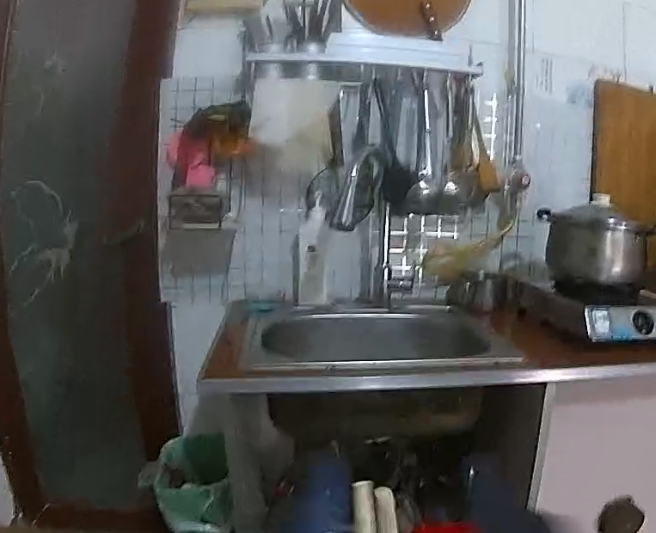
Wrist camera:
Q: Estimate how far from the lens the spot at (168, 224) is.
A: The spot at (168, 224) sits about 1372 mm away.
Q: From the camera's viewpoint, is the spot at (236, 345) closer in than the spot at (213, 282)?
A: Yes.
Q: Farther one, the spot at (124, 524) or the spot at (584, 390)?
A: the spot at (124, 524)
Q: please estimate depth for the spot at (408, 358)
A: It's 958 mm away.
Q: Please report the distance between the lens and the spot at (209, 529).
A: That's 1030 mm.
